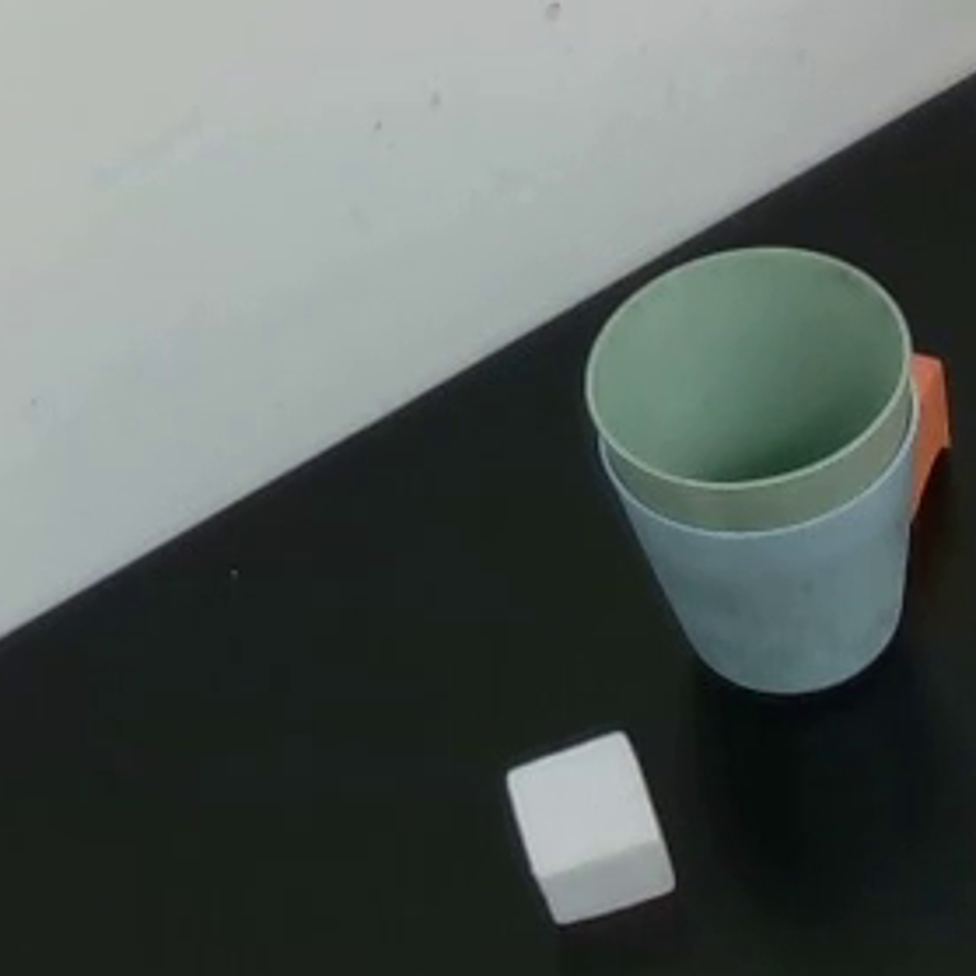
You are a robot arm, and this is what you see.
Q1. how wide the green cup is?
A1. 7.9 cm

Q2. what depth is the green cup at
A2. 57.2 cm

